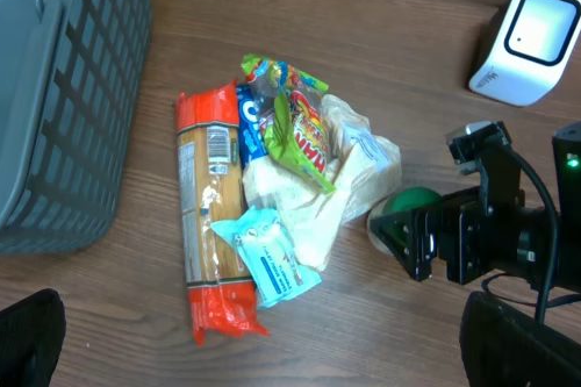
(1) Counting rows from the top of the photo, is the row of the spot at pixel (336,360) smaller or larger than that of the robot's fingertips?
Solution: larger
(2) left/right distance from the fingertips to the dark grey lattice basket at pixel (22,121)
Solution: 13.8 cm to the left
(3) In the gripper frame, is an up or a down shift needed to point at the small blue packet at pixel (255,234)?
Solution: down
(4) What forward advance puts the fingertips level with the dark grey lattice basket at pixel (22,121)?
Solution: 14.1 cm
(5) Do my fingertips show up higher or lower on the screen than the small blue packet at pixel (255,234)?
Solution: lower
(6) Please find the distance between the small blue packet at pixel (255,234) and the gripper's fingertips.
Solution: 30.0 cm
